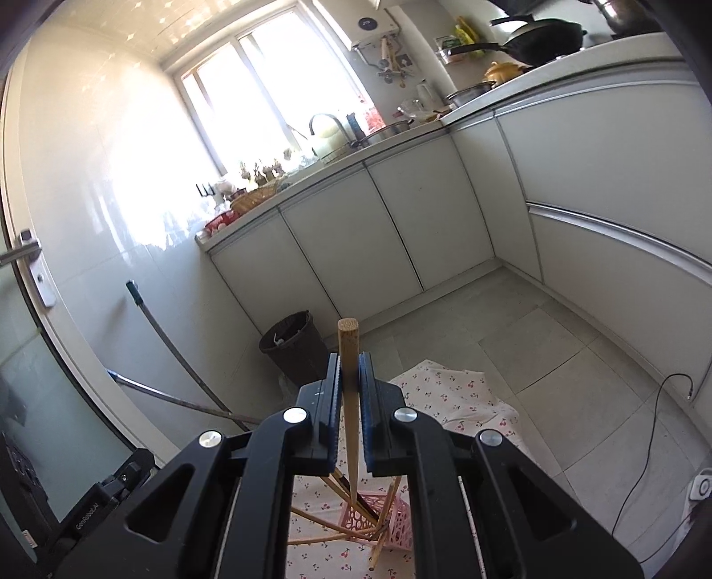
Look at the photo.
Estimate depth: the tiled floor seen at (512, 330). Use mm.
around 871 mm
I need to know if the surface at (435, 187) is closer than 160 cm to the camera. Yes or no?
yes
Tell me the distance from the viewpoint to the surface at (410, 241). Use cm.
around 116 cm
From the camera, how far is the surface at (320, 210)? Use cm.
around 109 cm
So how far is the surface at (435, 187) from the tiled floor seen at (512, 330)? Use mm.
around 657 mm
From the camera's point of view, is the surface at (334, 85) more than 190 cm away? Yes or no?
no
